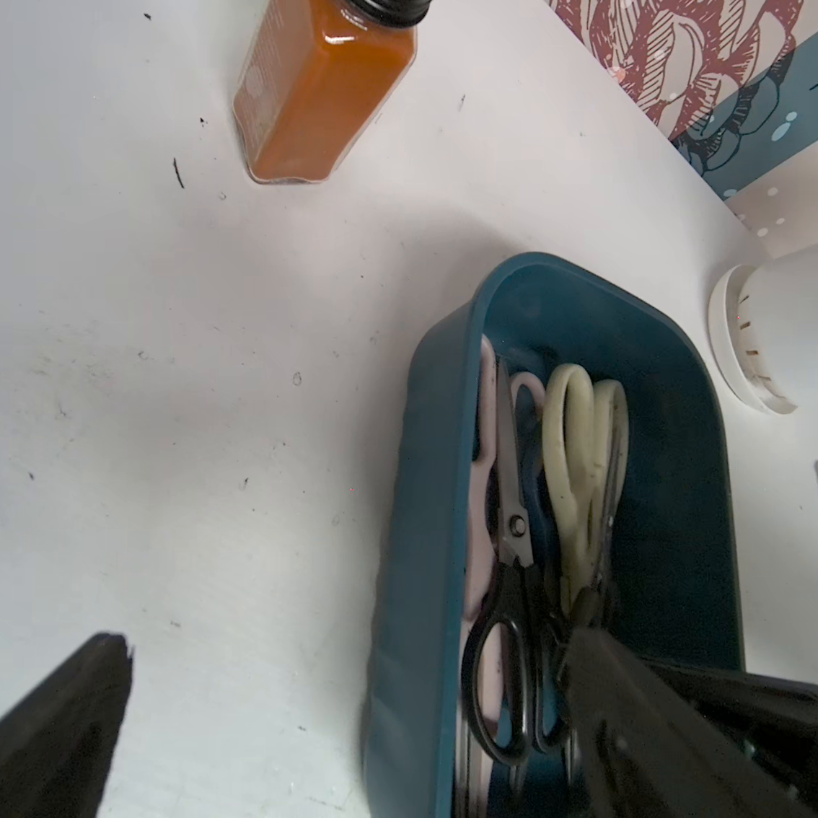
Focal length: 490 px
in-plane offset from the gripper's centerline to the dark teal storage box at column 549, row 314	0.100 m right, 0.003 m up
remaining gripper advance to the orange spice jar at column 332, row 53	0.125 m
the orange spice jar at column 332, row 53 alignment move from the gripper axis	0.006 m left, 0.105 m up
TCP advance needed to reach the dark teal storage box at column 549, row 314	0.169 m
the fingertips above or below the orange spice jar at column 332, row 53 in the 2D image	below
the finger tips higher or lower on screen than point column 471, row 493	lower
